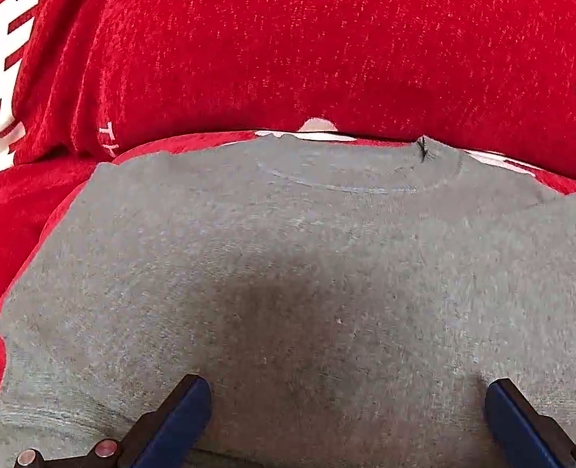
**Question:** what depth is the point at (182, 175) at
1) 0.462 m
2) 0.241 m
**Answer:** 2)

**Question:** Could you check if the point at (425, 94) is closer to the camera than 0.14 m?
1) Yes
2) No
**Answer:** 2)

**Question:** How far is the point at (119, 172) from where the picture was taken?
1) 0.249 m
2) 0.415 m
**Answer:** 1)

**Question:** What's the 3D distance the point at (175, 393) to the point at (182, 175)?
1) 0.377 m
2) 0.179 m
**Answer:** 2)

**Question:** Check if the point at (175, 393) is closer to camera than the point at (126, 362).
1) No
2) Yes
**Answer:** 2)

